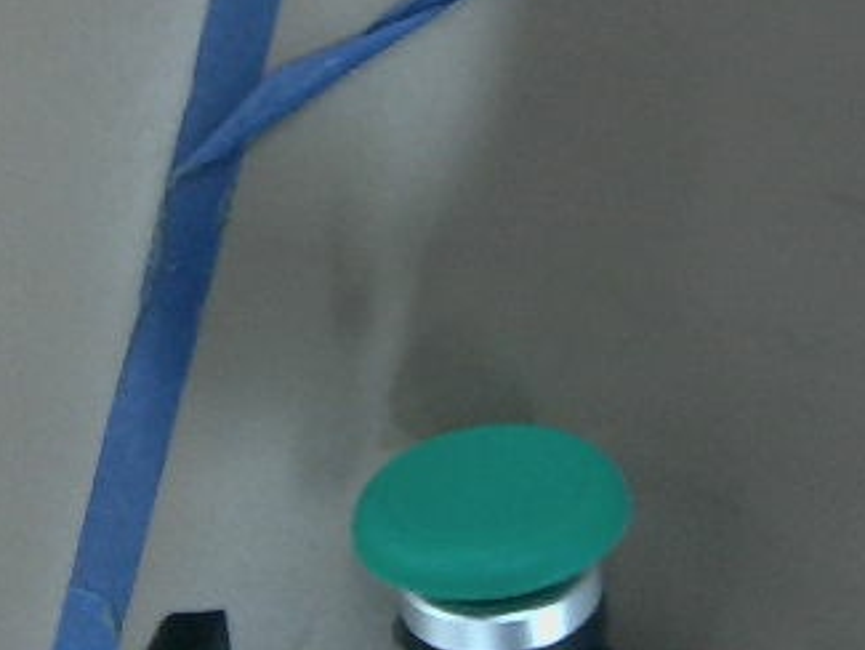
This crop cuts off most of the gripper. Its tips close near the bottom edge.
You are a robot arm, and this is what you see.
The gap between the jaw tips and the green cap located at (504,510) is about 0.02 m.
